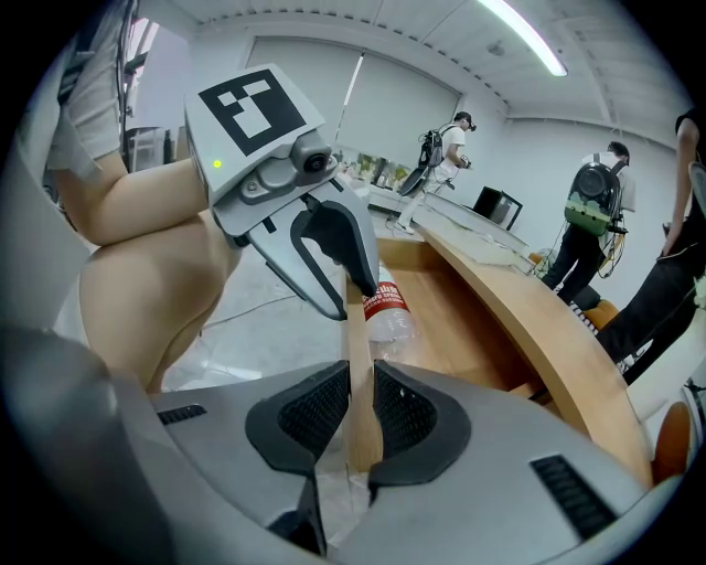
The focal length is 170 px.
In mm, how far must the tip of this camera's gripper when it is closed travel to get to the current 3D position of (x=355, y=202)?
132

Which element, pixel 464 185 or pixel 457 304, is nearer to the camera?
pixel 457 304

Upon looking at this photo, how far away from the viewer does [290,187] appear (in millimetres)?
107

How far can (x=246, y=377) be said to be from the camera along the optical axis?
0.381 metres

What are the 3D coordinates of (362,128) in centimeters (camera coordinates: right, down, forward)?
(2.4, -236.2, 204.3)

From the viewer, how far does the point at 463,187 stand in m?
2.372

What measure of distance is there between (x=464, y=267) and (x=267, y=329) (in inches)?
23.36

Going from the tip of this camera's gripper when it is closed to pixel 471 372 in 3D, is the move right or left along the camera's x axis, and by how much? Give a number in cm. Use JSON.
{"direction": "right", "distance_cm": 14.7}

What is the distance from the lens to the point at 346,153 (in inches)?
89.55

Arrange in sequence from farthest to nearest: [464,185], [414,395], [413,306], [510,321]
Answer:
[464,185]
[413,306]
[510,321]
[414,395]

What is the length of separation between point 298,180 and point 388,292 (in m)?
0.142

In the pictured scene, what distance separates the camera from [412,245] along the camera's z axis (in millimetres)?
373

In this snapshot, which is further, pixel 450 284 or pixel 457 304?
pixel 450 284

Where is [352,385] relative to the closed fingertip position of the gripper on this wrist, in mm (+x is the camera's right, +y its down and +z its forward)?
(1, 18, -5)

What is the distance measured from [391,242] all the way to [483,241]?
0.622 feet

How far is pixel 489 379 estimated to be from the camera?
0.165 meters

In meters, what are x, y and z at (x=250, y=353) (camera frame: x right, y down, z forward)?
(-0.340, 0.225, 0.438)

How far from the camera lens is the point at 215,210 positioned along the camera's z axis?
0.087 meters

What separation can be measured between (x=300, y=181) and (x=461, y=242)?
266mm

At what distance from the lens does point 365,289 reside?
0.163m

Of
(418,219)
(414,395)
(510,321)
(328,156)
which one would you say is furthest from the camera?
(418,219)

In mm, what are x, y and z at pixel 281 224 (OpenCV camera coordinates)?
(-58, -42, 113)

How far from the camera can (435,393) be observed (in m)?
0.062

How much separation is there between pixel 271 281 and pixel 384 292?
674mm

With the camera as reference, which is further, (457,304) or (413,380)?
(457,304)

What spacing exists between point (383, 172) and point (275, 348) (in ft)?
9.634

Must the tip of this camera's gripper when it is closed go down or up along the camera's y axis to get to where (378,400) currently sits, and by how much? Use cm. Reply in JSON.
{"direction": "down", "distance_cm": 2.3}
